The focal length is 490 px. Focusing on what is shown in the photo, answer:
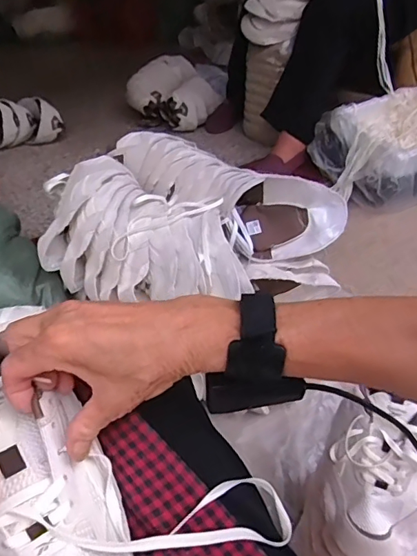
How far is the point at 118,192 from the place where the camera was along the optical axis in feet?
2.745

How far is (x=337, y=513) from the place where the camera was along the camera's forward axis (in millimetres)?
606

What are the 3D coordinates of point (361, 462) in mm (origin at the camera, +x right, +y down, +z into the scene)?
(191, 231, 601)

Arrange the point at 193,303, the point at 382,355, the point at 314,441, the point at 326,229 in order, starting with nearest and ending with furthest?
the point at 382,355
the point at 193,303
the point at 314,441
the point at 326,229

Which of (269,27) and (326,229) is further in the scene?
(269,27)

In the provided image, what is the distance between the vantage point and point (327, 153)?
4.350 ft

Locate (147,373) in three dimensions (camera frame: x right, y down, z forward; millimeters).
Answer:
(-38, 60, 306)

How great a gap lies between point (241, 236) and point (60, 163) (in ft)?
2.658

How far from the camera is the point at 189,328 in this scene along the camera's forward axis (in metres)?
0.305

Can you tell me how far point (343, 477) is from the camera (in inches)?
24.22

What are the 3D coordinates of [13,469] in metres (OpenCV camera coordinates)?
(-0.135, 0.132, 0.336)

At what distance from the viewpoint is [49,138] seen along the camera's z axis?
4.962 ft

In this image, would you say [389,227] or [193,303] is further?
[389,227]

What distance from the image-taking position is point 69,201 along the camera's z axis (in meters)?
0.839

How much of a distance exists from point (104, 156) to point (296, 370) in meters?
0.698

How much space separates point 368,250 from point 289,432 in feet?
1.770

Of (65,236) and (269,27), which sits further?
(269,27)

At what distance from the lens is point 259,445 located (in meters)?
0.795

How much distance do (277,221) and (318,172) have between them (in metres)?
0.471

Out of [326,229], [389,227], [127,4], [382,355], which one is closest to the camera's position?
[382,355]

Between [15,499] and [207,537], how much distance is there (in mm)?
136

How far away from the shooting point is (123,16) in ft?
7.276

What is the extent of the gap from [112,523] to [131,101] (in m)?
1.500
